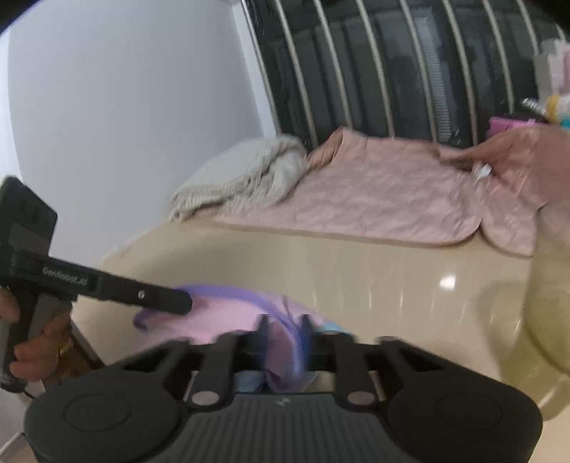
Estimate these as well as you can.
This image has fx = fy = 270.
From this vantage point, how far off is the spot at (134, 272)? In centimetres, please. Looks like 41.2 cm.
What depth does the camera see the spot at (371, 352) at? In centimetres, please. The camera is 8.3 cm from the spot at (371, 352).
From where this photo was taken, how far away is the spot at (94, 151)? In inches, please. Depth: 18.8 in.
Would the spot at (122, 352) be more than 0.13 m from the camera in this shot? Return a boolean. true
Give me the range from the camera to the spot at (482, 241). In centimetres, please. Looks like 25.5 cm.
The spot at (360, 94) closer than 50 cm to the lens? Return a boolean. false
